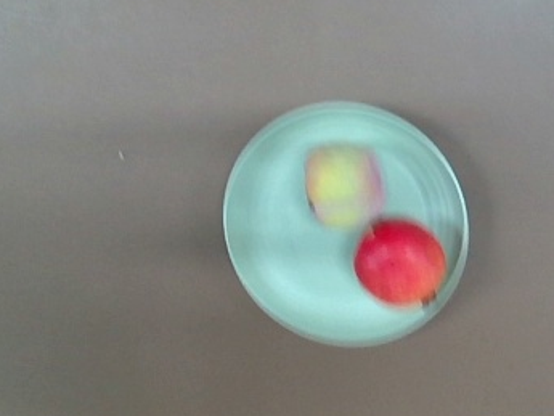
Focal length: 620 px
depth of the apple seen at (400, 262)
(a) 50.2 cm (b) 11.3 cm (c) 5.3 cm (d) 23.8 cm
Answer: (a) 50.2 cm
Identify whichever of the spot at pixel (310, 73) and the spot at pixel (53, 370) lies farther from the camera.
(a) the spot at pixel (310, 73) (b) the spot at pixel (53, 370)
Answer: (b) the spot at pixel (53, 370)
Along the viewing direction, how far away is the spot at pixel (158, 230)?
(a) 337.0 cm (b) 64.4 cm (c) 111.8 cm (d) 194.1 cm
Answer: (b) 64.4 cm
Camera-to-spot at pixel (77, 143) range?
(a) 64.4 cm (b) 141.5 cm
Answer: (a) 64.4 cm
Is the spot at pixel (280, 114) less than 100 cm away from where the picture was taken?
(a) No (b) Yes
Answer: (b) Yes
So how far away from us is the spot at pixel (313, 358) in this picture?
(a) 126.9 cm (b) 63.1 cm
Answer: (b) 63.1 cm
depth of the spot at pixel (180, 138)
(a) 37.9 cm (b) 60.9 cm
Answer: (b) 60.9 cm
